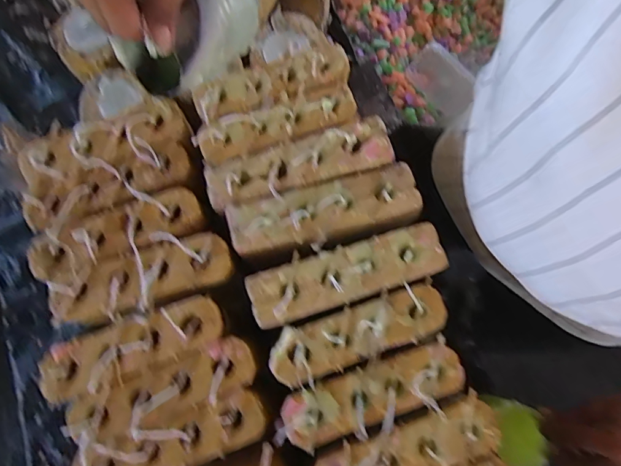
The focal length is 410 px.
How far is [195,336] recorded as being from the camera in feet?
1.20

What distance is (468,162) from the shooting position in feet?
1.21

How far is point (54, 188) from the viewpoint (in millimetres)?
398

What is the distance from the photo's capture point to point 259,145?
406 millimetres

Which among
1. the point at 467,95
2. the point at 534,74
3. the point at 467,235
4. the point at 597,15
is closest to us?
the point at 597,15

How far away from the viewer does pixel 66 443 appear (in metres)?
0.53

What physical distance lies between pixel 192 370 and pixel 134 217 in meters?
0.15

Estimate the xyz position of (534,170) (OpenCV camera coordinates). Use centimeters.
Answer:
(14.8, -4.1, 27.1)

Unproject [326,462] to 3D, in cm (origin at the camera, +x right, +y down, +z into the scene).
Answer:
(1.4, 19.3, 34.5)

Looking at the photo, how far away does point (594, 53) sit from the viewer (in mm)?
203

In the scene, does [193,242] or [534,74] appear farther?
[193,242]

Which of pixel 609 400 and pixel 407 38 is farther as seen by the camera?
pixel 407 38

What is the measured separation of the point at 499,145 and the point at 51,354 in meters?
0.41

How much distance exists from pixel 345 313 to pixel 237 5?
0.949 ft

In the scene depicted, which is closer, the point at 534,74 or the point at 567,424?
the point at 534,74

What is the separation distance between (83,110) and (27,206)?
0.14m

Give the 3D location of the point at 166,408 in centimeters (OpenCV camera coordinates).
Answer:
(-12.4, 15.1, 35.3)

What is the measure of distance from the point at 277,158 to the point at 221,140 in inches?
2.31

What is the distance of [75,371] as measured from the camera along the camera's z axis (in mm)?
362

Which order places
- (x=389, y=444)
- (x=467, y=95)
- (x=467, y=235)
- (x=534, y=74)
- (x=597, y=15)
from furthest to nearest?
(x=467, y=95), (x=467, y=235), (x=389, y=444), (x=534, y=74), (x=597, y=15)

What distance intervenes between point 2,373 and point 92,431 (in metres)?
1.21

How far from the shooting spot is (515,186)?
0.29 metres

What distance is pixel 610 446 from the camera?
0.39 meters
